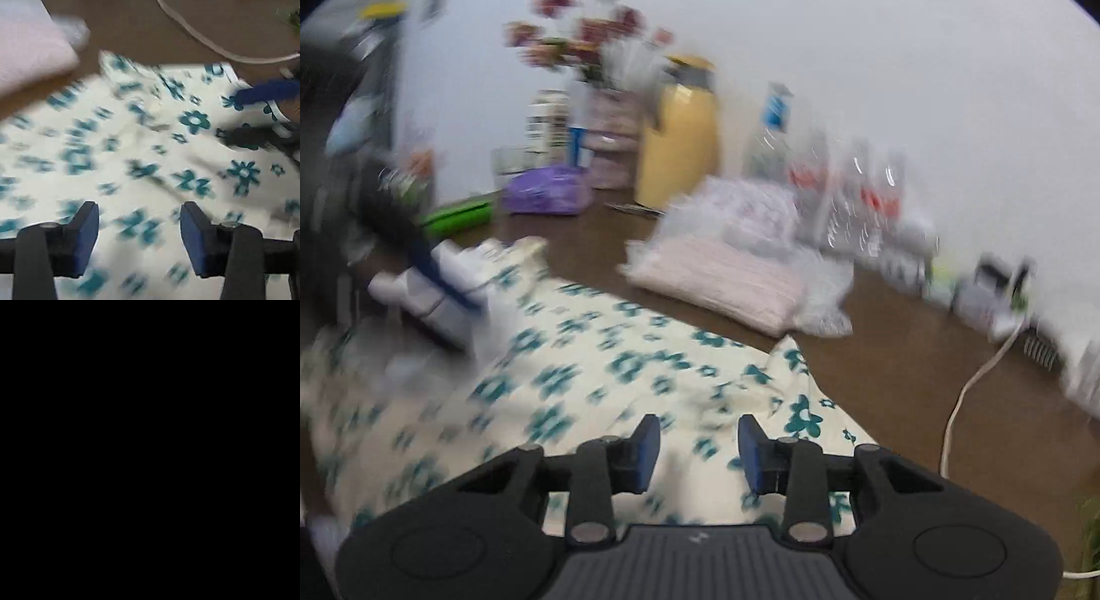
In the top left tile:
* **the surface at (290, 210) depth value:** 11 inches
* **Distance (the surface at (290, 210), the brown table at (124, 27)):** 14 inches
* **farther from viewpoint the surface at (224, 203) vs the brown table at (124, 27):** The brown table at (124, 27)
* **lens-to-surface at (5, 94) distance:** 14 inches
* **range to the surface at (137, 45):** 18 inches
* **camera-to-surface at (267, 135) distance:** 8 inches
* **the surface at (224, 203) distance from the surface at (137, 45):** 11 inches
